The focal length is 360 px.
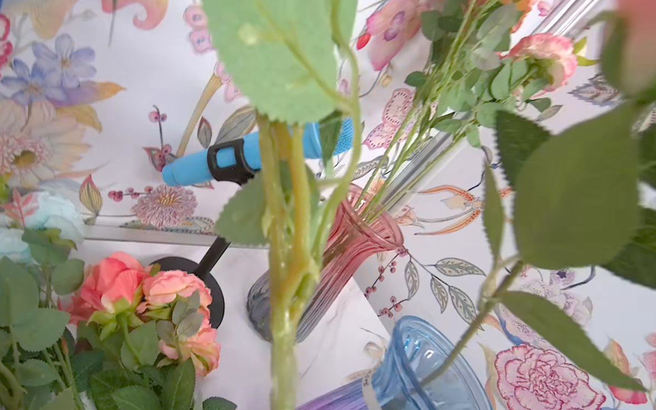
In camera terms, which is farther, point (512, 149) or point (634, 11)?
point (512, 149)

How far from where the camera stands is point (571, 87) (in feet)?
2.240

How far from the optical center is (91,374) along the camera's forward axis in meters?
0.289

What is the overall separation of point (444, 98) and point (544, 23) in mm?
370

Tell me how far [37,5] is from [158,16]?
3.69 inches

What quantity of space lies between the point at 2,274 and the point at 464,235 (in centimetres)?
71.0

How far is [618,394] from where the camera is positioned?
58.7 centimetres

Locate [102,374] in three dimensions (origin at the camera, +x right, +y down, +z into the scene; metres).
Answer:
(-0.196, 0.138, 0.287)

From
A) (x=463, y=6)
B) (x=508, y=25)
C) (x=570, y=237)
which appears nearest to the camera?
(x=570, y=237)

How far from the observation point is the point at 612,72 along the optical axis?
0.132 metres

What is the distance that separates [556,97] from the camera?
0.692 meters

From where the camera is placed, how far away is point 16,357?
0.707 feet

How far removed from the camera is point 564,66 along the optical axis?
0.510 metres

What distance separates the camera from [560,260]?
0.161 m

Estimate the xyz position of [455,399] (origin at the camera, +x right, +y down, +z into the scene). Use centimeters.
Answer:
(10.3, 15.2, 30.9)

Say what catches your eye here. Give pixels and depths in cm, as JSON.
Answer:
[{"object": "held stem", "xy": [285, 274], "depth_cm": 7.5}]

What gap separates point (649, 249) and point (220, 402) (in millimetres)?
319

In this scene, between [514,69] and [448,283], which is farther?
[448,283]
